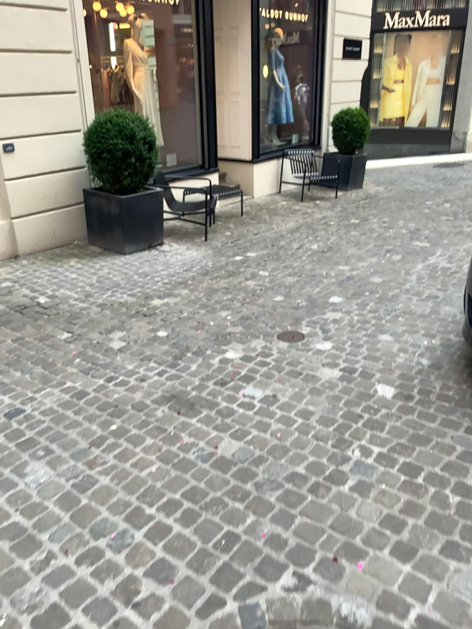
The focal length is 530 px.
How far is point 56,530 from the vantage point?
190 centimetres

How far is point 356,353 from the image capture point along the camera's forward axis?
10.1ft

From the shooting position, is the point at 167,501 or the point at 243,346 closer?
the point at 167,501

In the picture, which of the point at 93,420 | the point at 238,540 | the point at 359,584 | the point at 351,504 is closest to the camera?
the point at 359,584

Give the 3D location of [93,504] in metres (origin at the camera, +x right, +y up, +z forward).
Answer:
(-0.54, -0.75, 2.01)

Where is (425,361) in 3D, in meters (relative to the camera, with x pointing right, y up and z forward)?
(1.07, -0.30, 2.94)

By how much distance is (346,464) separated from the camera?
2.15 meters

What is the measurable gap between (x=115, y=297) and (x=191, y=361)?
1417mm

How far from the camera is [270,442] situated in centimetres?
233

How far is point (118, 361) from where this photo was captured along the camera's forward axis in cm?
315

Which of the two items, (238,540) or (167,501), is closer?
(238,540)

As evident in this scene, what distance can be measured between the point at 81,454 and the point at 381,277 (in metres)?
2.95

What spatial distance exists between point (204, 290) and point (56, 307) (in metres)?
1.17

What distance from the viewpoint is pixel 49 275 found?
16.1ft

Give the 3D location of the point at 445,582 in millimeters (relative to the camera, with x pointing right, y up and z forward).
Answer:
(640, -838, 1604)

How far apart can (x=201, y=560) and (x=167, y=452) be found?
2.05ft

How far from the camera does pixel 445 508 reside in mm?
1890

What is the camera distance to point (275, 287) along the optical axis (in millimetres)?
4297

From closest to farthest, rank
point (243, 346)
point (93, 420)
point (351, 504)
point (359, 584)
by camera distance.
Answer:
point (359, 584)
point (351, 504)
point (93, 420)
point (243, 346)

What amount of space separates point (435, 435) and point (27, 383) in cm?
214

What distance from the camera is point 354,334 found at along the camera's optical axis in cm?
334

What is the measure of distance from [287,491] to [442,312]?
2.13 meters
